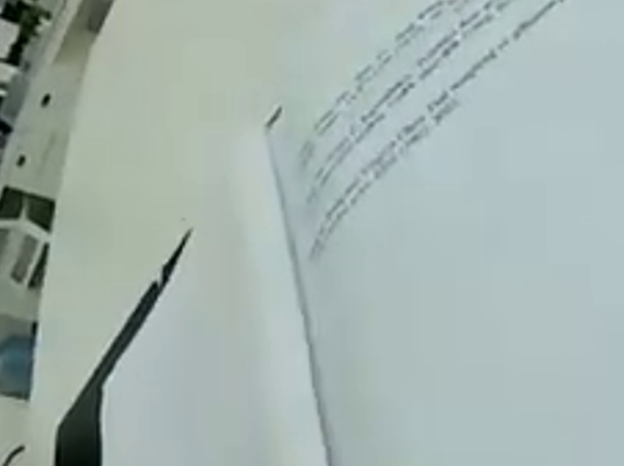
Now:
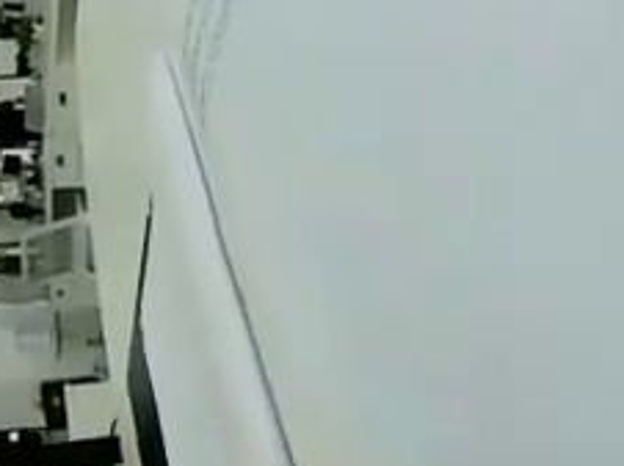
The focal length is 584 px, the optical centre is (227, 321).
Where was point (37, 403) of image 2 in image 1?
out of view
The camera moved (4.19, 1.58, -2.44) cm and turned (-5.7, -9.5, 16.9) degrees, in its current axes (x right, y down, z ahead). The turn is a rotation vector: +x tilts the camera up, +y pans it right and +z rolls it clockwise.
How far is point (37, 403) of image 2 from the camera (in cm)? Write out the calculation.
Match in image 1: out of view, so can't triangulate
Depth by eye: about 438.7 cm
